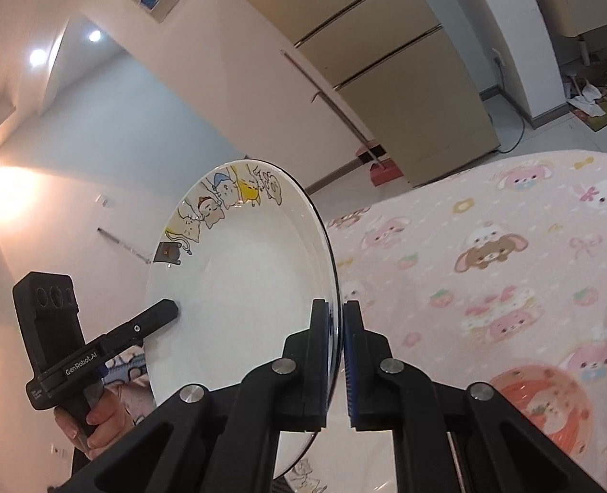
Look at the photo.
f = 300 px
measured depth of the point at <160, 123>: 2.87 m
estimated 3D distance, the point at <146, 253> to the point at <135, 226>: 0.27 m
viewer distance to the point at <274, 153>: 1.94 m
